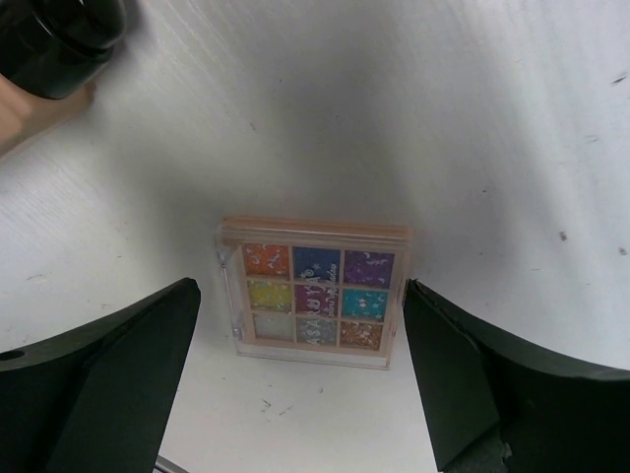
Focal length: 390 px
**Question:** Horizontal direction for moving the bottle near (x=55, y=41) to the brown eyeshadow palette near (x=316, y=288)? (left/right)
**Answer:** Right.

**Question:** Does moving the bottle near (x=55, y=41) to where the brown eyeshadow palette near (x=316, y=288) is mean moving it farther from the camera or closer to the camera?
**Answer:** Farther.

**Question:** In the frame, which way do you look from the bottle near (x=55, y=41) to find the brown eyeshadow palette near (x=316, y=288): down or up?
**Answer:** Down.

